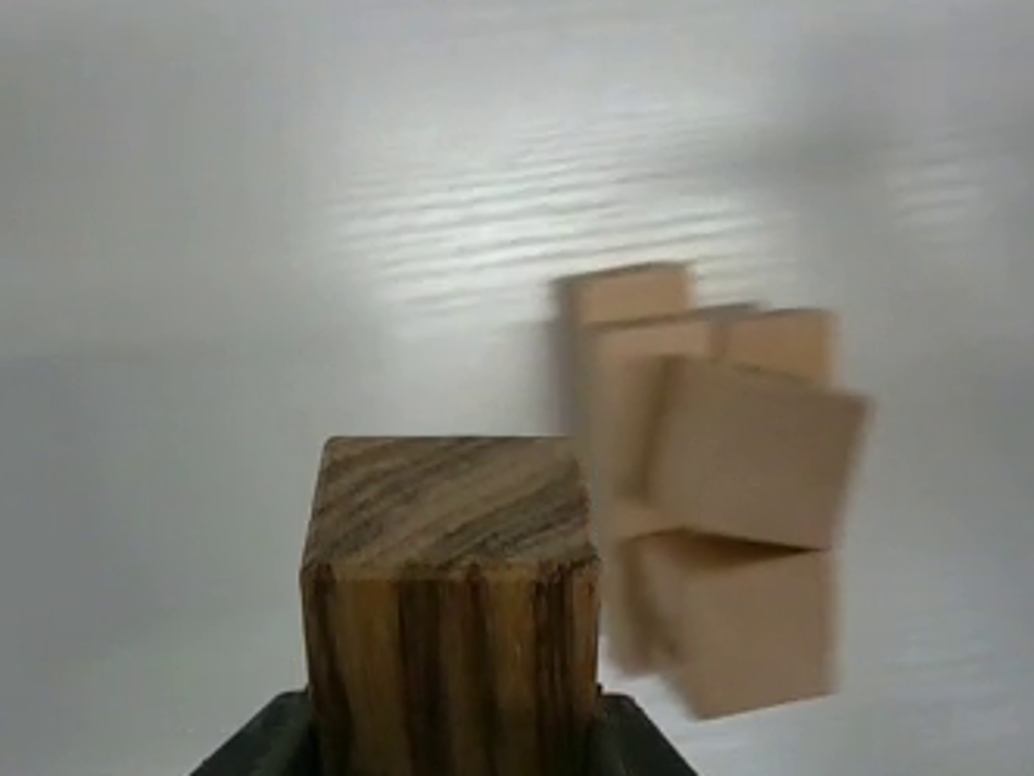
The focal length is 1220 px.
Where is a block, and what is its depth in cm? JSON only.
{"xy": [446, 581], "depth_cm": 12.2}
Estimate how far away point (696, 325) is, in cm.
24.5
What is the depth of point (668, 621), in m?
0.252
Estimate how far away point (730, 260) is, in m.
0.269
